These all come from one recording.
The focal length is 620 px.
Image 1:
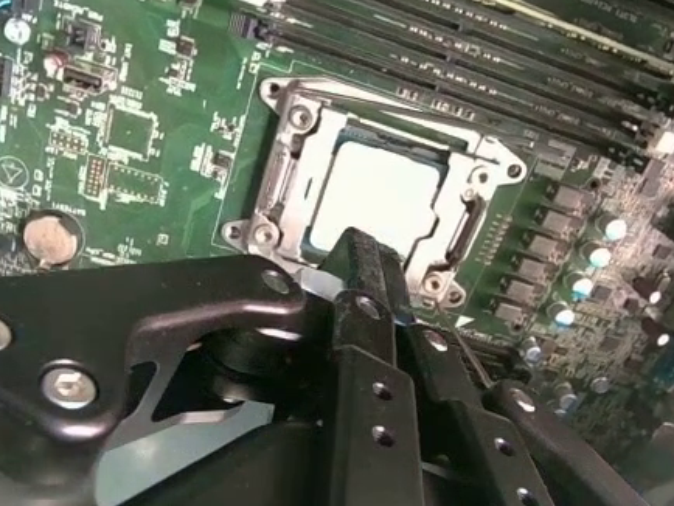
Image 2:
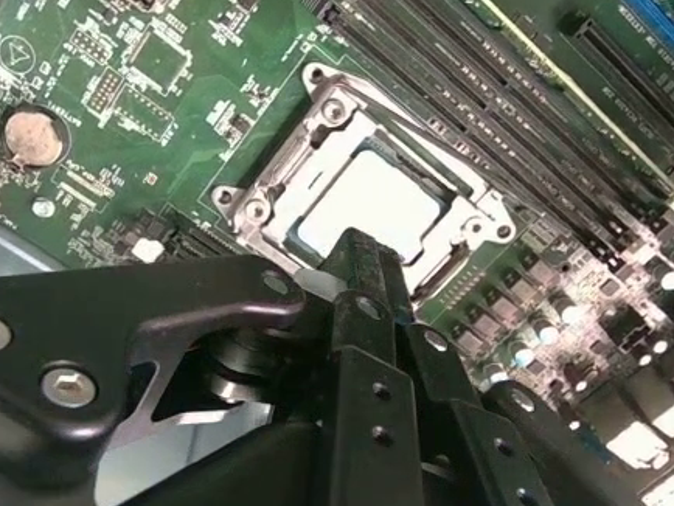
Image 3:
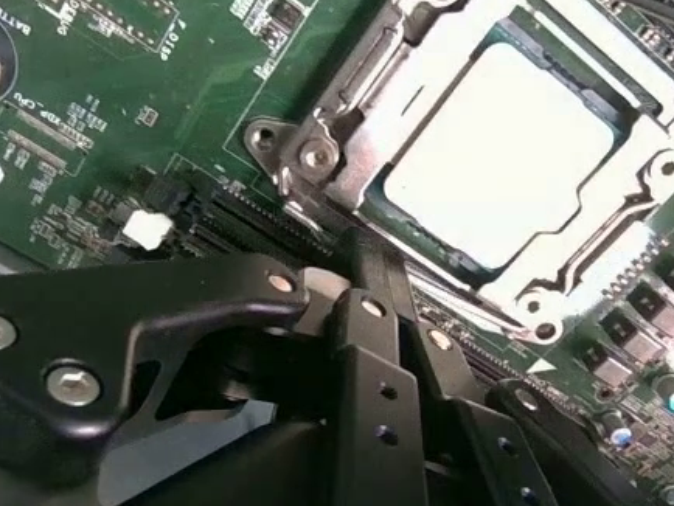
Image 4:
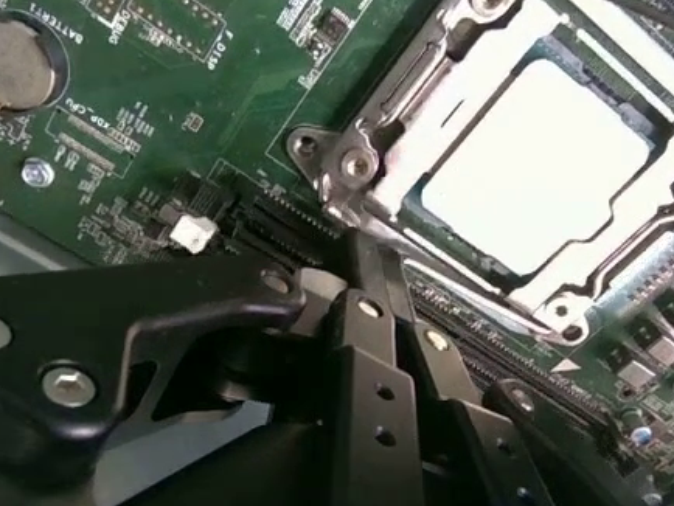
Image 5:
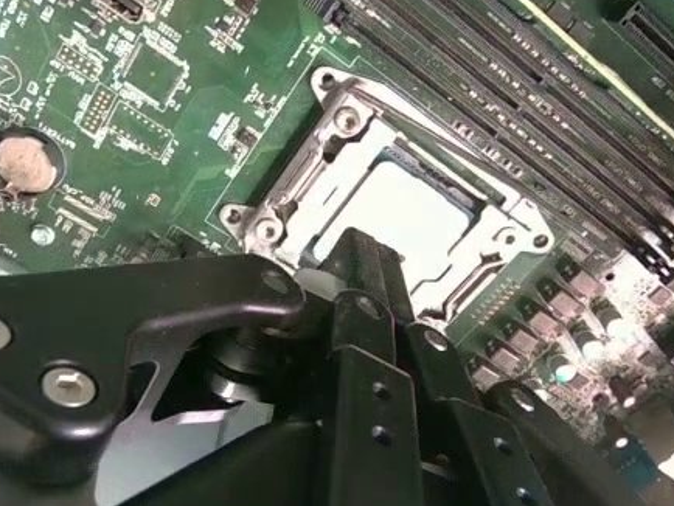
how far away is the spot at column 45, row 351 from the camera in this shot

7.1 cm

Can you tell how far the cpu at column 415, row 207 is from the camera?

21.1 cm

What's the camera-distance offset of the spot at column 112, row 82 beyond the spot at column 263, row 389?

9.0 cm

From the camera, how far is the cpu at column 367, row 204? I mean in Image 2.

23.3 cm

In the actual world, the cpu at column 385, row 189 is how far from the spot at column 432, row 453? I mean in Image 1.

14.4 cm

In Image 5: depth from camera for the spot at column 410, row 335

12.2 cm

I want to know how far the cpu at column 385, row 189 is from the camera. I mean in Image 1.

23.2 cm

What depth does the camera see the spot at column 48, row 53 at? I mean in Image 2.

21.6 cm

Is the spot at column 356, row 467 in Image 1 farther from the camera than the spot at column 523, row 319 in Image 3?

no

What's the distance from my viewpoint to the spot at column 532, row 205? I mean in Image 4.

15.6 cm

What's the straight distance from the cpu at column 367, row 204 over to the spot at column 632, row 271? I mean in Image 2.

10.5 cm

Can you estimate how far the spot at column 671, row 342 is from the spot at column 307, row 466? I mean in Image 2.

24.2 cm

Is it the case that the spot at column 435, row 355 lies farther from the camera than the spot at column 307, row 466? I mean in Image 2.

yes

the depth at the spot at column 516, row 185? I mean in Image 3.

15.1 cm

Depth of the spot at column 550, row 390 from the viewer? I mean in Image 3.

18.6 cm

